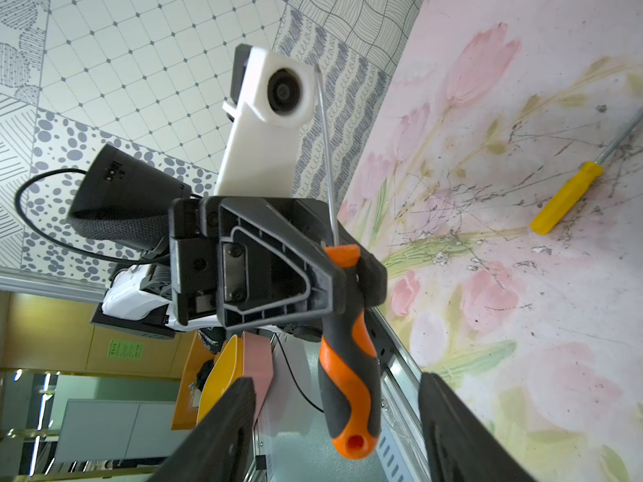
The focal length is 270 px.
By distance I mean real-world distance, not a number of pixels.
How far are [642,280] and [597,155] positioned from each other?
0.106 meters

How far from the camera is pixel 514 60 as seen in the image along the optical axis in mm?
325

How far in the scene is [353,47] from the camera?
58.9 cm

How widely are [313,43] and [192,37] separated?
234mm

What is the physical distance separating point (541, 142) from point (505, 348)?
0.203 meters

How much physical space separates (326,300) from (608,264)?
0.252 meters

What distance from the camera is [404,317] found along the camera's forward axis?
0.394 metres

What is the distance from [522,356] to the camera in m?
0.247

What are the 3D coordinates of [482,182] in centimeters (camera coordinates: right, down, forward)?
(20.1, -6.8, 32.6)

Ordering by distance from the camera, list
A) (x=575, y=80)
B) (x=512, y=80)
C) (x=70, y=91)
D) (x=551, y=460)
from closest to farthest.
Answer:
(x=551, y=460) → (x=575, y=80) → (x=512, y=80) → (x=70, y=91)

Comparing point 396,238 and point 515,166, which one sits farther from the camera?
point 396,238

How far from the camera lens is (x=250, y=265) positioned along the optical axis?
0.141 meters

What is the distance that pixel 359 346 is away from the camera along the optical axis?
0.366 feet

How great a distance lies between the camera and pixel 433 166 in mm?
411

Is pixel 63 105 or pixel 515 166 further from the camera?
pixel 63 105

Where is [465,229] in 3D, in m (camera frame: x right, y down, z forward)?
(0.182, -0.014, 0.334)

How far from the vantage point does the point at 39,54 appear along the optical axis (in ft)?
1.530

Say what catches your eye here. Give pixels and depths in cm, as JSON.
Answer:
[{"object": "screwdriver", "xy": [348, 366], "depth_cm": 10.9}]
